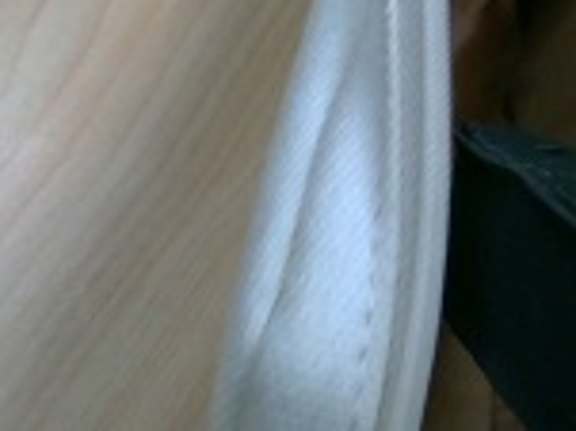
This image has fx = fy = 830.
does the point at (543, 51) exceed 300 millimetres in distance from the camera
Return JSON. -> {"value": false}
For this image, is the point at (383, 82) less than 50 millimetres away from the camera? Return JSON. -> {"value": false}
Need the closer of the point at (322, 364) and the point at (93, 322) to the camera. Return JSON. -> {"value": "point at (322, 364)"}
What depth would a depth sensor at the camera report for the point at (352, 341) in mm? Return JSON. -> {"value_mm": 72}
How far from the camera would you say the point at (192, 307) is in mm? Return JSON. -> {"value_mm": 180}
For this image, determine the depth of the point at (555, 413). I need it in mm. Return JSON. -> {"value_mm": 90}
